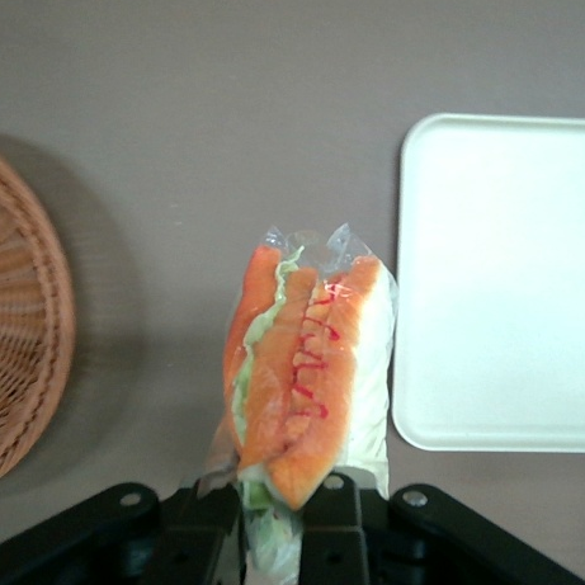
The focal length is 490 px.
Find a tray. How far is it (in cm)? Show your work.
Position in the image: (564, 282)
Opposite edges: (560, 451), (566, 119)
Size in pixels = √((566 - 560)² + (451 - 119)²) = 332 px
True size ≈ 27.1 cm
Depth = focal length × true size / size in pixels = 490 × 27.1 / 332 = 40.0 cm
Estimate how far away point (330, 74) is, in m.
0.383
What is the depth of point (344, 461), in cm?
12.6
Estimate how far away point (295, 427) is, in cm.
12.3
